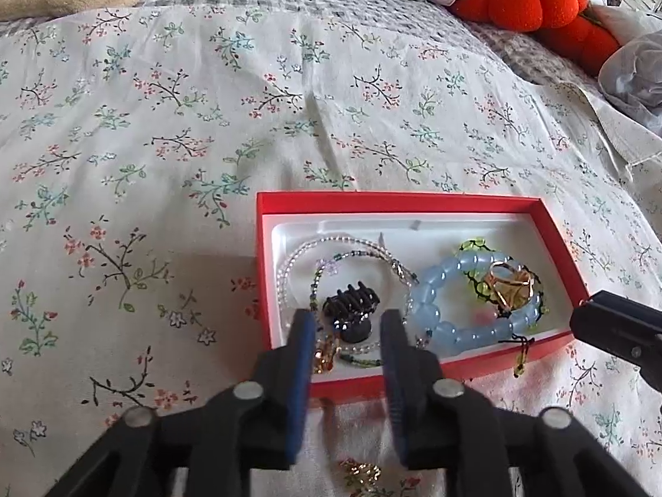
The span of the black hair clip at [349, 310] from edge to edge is 2.3 cm.
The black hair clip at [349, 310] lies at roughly 14.7 cm from the camera.
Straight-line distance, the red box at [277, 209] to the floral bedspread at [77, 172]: 16.6 cm.
